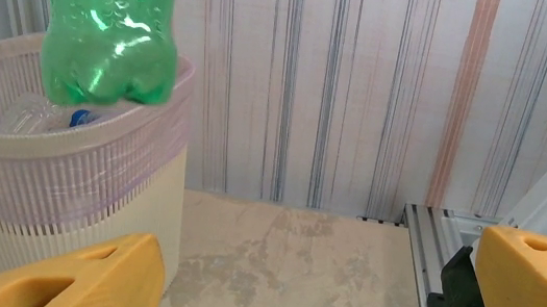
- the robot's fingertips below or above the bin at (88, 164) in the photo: Below
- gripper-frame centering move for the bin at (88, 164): Left by 18.7 cm; down by 12.1 cm
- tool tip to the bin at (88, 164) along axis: 20.3 cm
